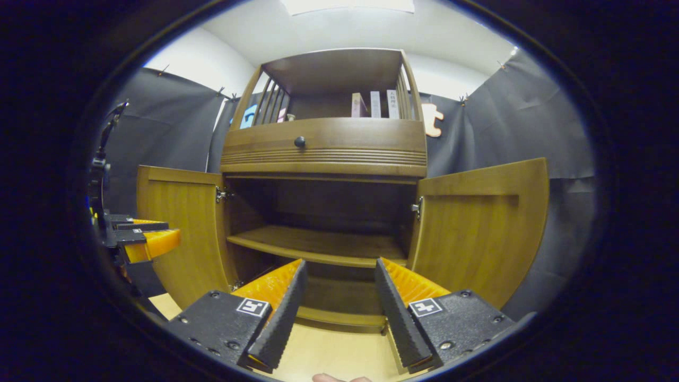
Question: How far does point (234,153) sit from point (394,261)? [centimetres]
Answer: 54

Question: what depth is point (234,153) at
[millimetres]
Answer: 393

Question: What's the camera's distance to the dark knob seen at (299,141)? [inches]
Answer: 14

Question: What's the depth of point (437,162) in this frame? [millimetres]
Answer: 890

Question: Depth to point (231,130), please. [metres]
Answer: 0.40

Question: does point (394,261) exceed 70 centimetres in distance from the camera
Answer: no

